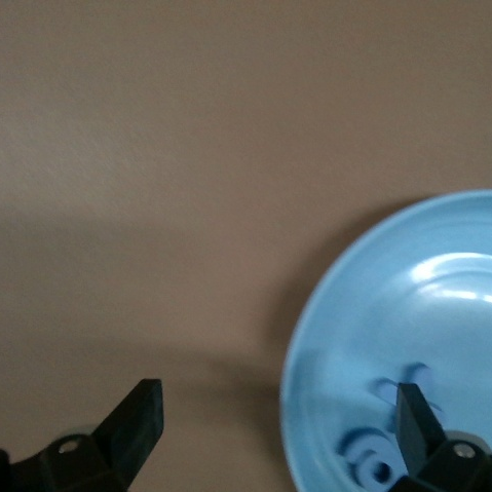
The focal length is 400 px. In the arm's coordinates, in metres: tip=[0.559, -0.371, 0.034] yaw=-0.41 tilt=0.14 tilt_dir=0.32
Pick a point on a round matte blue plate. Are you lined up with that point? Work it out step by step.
Round matte blue plate: pixel (488, 298)
Going straight down, the gripper lands at: (279, 390)
Gap right in the picture: about 0.111 m
Gap up in the picture: about 0.035 m
Picture right, in the arm's axes = (cos(yaw), sin(yaw)) = (cos(-0.41), sin(-0.41)) = (0.917, -0.399)
Picture up, in the arm's axes = (-sin(yaw), cos(yaw)) = (0.399, 0.917)
Move = gap right * picture right + gap up * picture up = 0.111 * (0.917, -0.399) + 0.035 * (0.399, 0.917) = (0.116, -0.012) m
New position = tip + move = (0.559, -0.371) + (0.116, -0.012) = (0.675, -0.383) m
Distance to move = sqrt(0.116^2 + (-0.012)^2) = 0.117 m
Lined up (within 0.02 m)? 0.117 >= 0.02, so no
